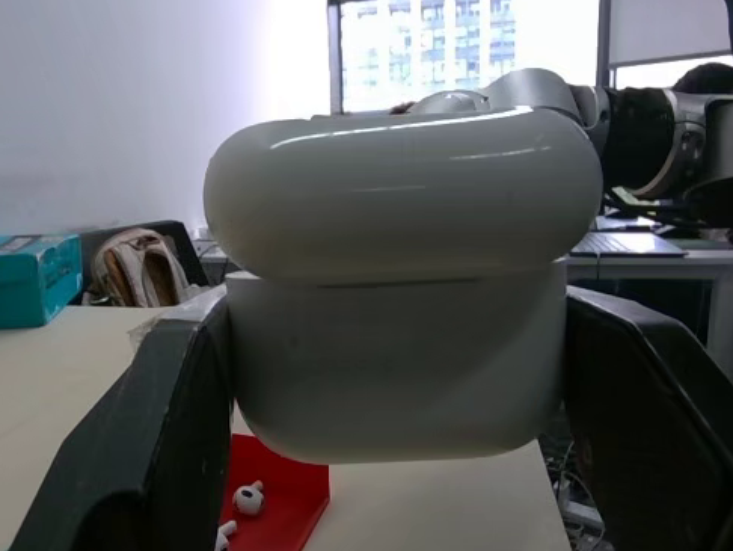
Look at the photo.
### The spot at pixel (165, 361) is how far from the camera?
Approximately 2.9 inches.

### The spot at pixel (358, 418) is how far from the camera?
Approximately 3.5 inches.

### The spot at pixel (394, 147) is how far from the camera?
Approximately 2.9 inches.

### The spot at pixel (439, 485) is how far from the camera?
Approximately 14.6 inches.

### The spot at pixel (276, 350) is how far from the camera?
Approximately 3.5 inches.

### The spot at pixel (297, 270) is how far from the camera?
Approximately 3.1 inches.

